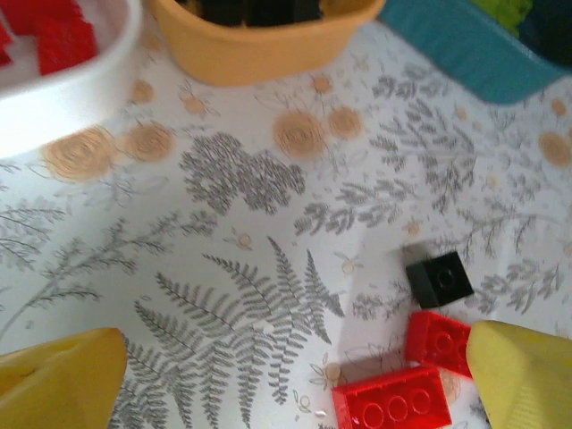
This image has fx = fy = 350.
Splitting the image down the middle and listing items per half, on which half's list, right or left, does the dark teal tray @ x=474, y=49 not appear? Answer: Left
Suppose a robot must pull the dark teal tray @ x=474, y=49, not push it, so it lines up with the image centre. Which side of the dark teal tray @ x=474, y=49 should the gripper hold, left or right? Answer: Left
